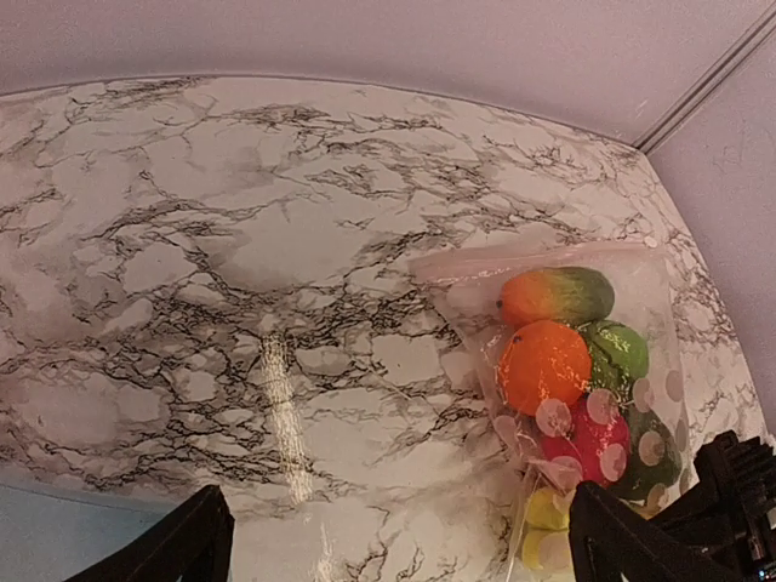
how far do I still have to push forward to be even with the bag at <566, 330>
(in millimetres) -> about 186 millimetres
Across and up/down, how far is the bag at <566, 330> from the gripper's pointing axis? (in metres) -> 0.124 metres to the right / 0.052 metres down
